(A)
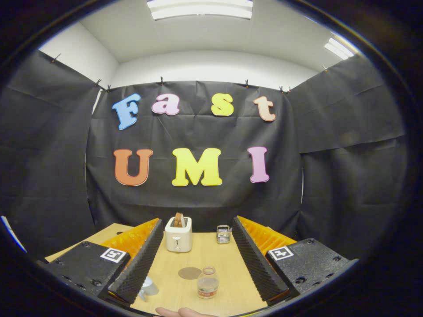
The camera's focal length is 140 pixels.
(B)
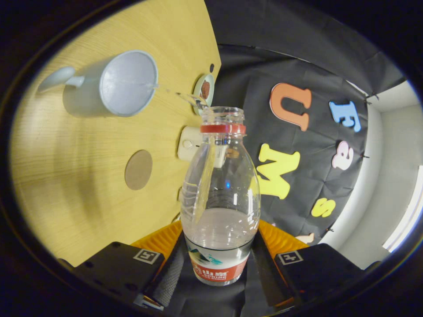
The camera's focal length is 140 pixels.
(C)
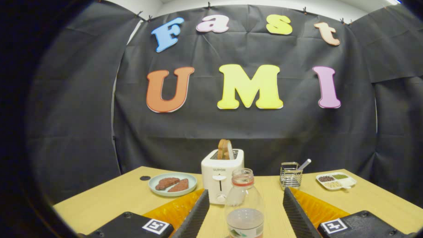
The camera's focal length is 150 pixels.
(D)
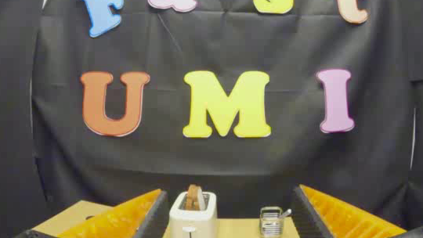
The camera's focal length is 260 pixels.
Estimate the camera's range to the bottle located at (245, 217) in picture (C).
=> About 15.7 cm.
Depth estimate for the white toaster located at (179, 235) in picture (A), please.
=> About 56.7 cm.
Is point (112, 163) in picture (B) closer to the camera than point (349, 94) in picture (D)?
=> Yes.
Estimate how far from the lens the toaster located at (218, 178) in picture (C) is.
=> About 39.0 cm.
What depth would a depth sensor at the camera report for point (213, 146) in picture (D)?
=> About 101.7 cm.
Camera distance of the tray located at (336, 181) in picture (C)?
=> About 38.5 cm.
